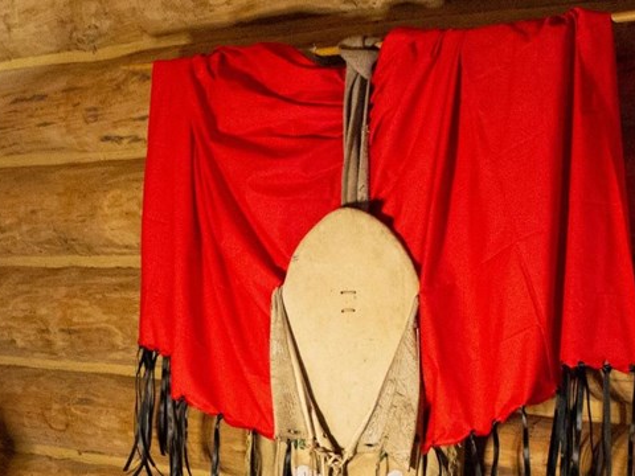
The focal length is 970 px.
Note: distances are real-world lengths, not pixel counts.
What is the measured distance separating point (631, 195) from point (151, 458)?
1531mm

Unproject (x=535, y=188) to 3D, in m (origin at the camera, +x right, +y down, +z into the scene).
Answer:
(0.45, -0.10, 2.01)

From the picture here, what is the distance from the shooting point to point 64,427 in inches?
121

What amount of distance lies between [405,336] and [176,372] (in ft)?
2.05

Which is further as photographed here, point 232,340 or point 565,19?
point 232,340

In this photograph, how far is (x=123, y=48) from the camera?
3.10 meters

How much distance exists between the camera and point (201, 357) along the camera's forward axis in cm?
242

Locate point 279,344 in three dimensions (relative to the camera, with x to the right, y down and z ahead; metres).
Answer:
(-0.09, 0.25, 2.30)

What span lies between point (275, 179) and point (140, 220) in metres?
0.72

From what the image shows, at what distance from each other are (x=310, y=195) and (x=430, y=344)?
1.57 feet

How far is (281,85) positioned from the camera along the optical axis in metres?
2.37

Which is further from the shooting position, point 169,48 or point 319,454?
point 169,48

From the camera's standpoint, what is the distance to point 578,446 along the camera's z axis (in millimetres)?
2032

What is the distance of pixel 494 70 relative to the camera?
82.1 inches

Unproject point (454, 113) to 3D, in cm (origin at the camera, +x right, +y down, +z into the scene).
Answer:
(30, -28, 213)

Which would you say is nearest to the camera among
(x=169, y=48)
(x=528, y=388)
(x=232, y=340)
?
(x=528, y=388)

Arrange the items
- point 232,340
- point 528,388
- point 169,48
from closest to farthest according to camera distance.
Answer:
point 528,388, point 232,340, point 169,48

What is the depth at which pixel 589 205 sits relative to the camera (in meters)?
1.97

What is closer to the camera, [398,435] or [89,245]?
[398,435]

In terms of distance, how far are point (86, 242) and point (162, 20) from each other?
28.8 inches

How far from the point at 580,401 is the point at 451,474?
1.26ft

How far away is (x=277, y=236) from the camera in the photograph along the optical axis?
234cm

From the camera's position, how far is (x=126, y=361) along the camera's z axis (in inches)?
117
